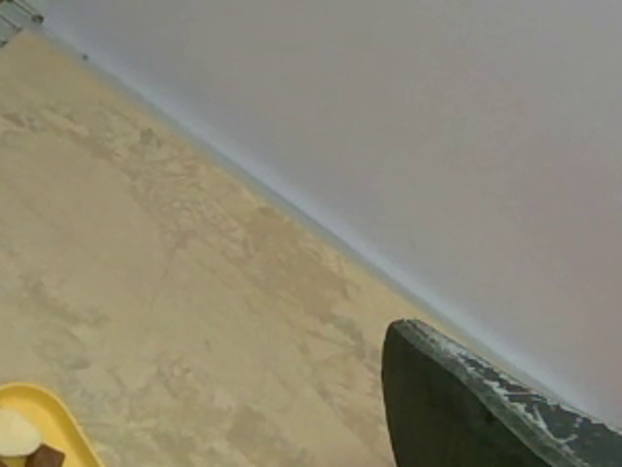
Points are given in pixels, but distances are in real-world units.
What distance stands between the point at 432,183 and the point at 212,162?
0.648ft

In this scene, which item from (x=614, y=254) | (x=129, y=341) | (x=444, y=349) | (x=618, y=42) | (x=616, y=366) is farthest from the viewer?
(x=616, y=366)

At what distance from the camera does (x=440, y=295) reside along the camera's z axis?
88.4 centimetres

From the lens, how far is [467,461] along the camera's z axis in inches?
4.45

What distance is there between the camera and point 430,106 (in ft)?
2.541

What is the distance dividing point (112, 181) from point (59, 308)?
14.6cm

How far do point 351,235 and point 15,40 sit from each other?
0.360 meters

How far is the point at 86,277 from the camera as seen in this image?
2.142 ft

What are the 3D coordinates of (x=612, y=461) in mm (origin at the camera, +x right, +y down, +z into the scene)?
(29, 22, 92)

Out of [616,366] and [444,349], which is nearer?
[444,349]

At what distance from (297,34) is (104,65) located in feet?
0.617

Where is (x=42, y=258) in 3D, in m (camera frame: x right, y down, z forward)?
(-0.199, 0.019, 0.639)

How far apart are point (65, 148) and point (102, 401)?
229 mm

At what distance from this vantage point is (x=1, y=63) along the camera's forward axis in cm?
73.3

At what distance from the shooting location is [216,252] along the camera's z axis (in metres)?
0.750

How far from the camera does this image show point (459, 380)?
118 mm

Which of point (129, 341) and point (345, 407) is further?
point (345, 407)

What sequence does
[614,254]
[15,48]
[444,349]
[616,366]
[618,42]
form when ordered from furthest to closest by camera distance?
[616,366]
[614,254]
[15,48]
[618,42]
[444,349]

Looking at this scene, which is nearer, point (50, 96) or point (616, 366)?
point (50, 96)

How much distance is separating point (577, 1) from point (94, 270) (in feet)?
1.361

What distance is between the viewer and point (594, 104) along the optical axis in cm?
74.0

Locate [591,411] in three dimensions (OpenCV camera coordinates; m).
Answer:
(0.268, 0.172, 0.926)

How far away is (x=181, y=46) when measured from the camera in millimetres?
797
